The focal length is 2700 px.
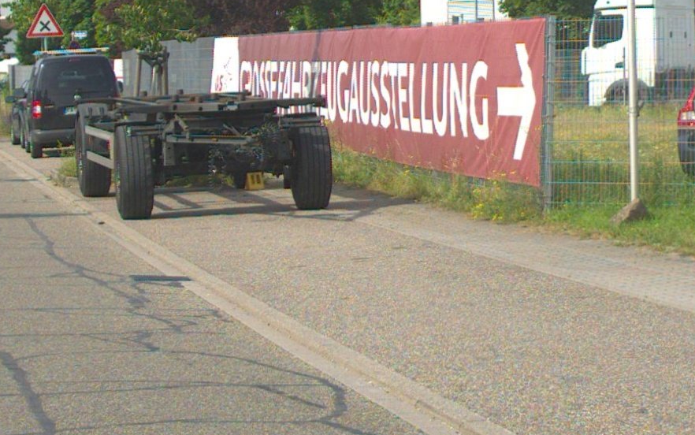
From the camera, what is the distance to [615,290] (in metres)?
19.2

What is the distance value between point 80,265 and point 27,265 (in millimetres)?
471

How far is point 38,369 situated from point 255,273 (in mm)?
7129

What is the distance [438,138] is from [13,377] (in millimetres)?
18066

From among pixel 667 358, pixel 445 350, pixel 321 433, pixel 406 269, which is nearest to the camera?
pixel 321 433

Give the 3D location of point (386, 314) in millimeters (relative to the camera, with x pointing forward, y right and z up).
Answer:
(18352, 267, -651)

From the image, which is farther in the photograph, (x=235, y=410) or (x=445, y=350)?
(x=445, y=350)

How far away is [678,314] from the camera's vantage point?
56.3 feet

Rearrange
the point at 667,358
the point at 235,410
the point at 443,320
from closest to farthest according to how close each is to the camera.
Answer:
the point at 235,410 < the point at 667,358 < the point at 443,320

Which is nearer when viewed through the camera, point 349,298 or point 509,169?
point 349,298

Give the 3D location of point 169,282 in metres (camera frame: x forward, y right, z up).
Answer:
(22.23, -1.47, -0.53)

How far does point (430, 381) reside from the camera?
570 inches

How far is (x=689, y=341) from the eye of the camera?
51.0 ft

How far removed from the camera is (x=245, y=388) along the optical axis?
14568 millimetres

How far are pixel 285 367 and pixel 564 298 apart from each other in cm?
361

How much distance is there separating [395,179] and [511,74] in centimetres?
573

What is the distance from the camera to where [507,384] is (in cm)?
1411

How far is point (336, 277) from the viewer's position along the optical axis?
854 inches

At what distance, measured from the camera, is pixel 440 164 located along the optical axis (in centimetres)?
3276

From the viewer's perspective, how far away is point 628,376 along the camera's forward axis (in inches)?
557

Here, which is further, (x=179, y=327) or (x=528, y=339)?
(x=179, y=327)

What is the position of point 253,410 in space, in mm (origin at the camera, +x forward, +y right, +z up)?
(13490, -469, -956)

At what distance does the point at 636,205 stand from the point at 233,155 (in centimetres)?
668
